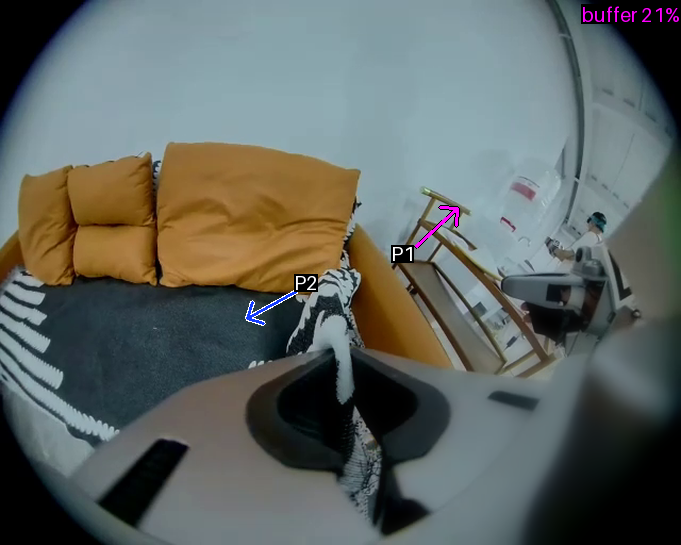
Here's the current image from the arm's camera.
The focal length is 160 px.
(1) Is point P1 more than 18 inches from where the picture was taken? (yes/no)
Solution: yes
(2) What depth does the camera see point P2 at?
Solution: 13.4 inches
